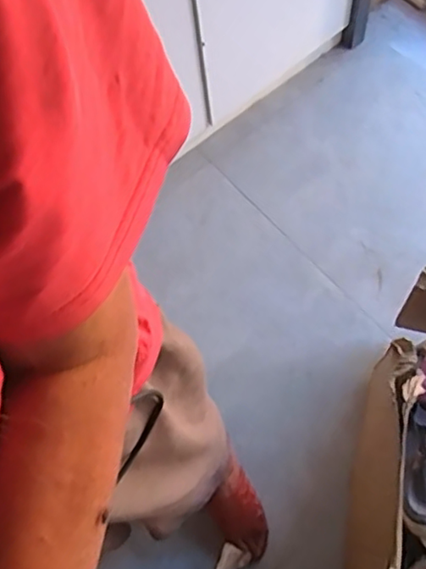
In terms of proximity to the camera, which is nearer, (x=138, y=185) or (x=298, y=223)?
(x=138, y=185)

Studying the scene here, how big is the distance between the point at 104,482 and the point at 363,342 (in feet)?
3.596

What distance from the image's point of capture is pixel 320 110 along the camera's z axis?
1.563 meters

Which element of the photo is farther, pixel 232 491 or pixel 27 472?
pixel 232 491

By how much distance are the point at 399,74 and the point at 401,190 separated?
40.8 centimetres

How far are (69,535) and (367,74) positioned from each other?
1590mm

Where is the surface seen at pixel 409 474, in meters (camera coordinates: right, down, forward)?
(0.327, 0.316, 1.020)

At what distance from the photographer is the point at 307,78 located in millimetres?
1622

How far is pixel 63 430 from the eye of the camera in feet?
0.890

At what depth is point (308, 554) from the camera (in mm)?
1183

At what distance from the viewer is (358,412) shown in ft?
4.132

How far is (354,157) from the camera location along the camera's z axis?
146.3 cm

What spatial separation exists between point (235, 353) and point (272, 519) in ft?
1.125

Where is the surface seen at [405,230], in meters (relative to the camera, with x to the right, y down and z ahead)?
(0.444, -0.125, 1.405)

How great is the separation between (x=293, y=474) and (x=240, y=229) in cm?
55.4

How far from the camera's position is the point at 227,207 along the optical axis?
1.448m

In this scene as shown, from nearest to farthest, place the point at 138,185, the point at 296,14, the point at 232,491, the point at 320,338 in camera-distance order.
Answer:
1. the point at 138,185
2. the point at 232,491
3. the point at 320,338
4. the point at 296,14

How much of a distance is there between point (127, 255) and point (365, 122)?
139.2 cm

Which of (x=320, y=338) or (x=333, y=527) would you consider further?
(x=320, y=338)

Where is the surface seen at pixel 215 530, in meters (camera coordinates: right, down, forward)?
(0.005, 0.469, 1.169)

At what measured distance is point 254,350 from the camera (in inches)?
52.40

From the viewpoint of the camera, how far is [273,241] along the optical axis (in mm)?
1429

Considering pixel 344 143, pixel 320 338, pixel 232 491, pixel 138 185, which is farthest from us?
pixel 344 143
